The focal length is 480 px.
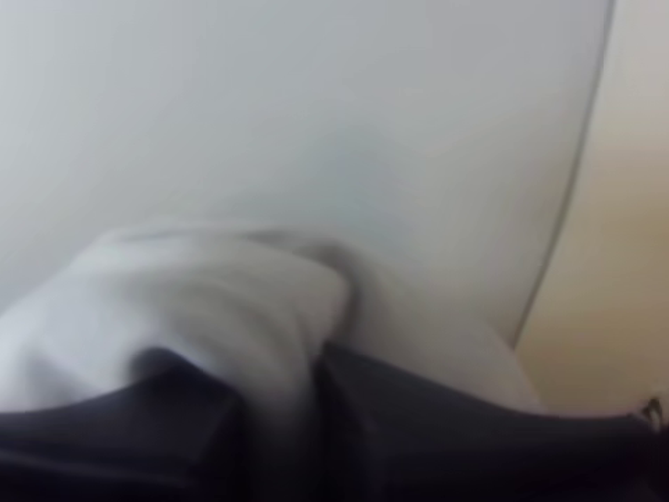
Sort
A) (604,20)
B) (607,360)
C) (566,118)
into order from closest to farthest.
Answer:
(604,20) < (566,118) < (607,360)

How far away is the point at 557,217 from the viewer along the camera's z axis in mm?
535

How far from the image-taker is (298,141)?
16.64 inches

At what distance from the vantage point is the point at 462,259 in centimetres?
54.4

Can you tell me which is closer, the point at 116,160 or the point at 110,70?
the point at 110,70

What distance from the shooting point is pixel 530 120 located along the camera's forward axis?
449 mm

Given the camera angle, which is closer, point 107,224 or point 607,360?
point 107,224

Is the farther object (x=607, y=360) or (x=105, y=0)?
(x=607, y=360)

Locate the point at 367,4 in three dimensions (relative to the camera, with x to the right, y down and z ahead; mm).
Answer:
(31, -202, 357)

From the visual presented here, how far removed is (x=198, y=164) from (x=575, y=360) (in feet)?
2.215

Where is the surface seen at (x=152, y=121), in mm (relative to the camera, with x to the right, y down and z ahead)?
(-158, -113, 384)

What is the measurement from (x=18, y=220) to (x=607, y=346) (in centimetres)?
88.3

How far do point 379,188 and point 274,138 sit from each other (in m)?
0.117

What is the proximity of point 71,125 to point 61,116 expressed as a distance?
0.013m

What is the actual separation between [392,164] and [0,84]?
37.8cm

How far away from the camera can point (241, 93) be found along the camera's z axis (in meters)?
0.386

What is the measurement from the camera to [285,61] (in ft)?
1.235

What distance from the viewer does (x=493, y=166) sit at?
1.560ft

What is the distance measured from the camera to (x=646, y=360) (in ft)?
2.639

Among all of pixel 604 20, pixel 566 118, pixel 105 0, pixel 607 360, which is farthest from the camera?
pixel 607 360

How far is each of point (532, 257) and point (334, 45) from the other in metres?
0.362

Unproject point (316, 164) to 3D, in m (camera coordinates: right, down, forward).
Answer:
(-0.016, -0.080, 0.441)

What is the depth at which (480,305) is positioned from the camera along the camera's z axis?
60.1 centimetres
